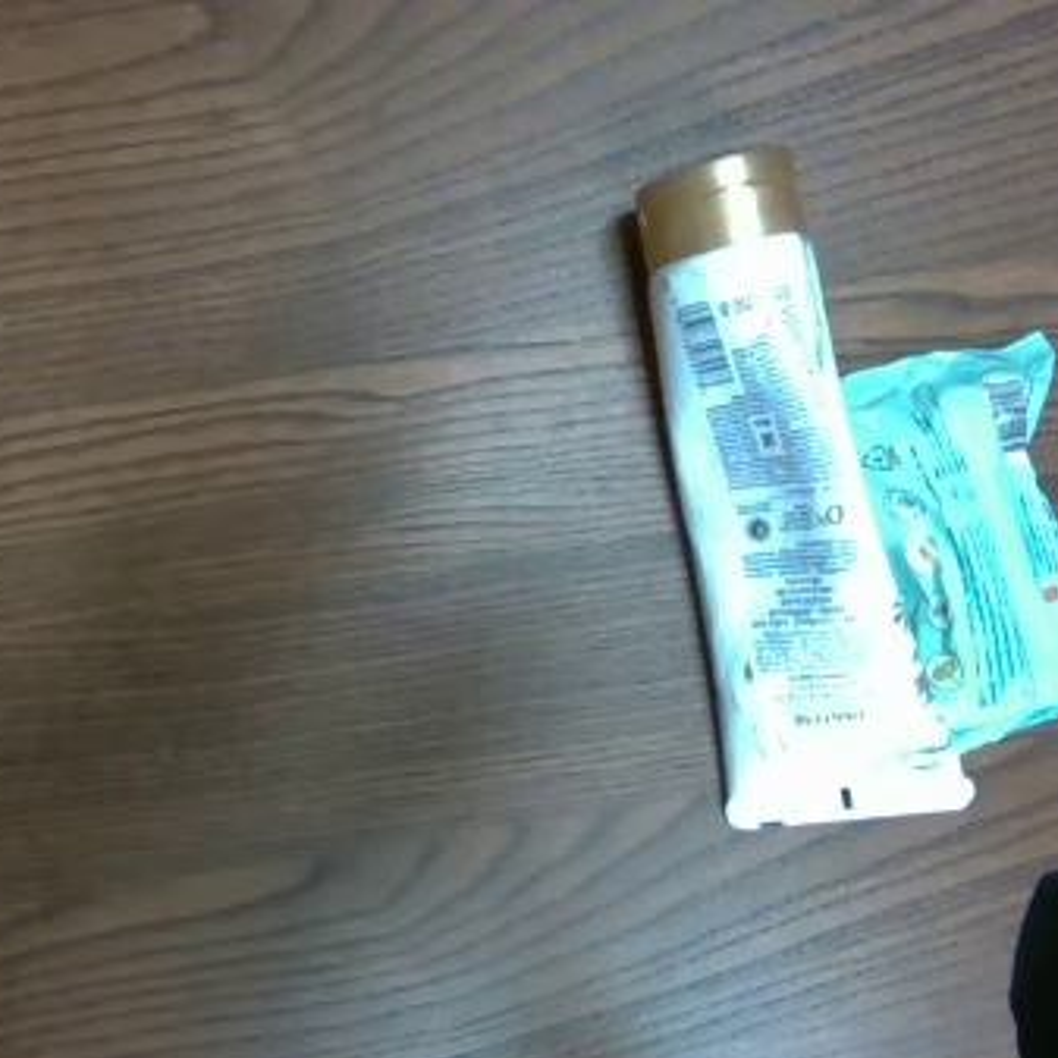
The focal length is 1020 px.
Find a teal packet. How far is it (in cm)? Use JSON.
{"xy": [1003, 610], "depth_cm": 31.8}
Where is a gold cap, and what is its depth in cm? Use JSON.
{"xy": [723, 202], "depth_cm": 29.3}
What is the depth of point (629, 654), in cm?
34.7
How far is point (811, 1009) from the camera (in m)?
0.359
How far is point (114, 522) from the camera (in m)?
0.339
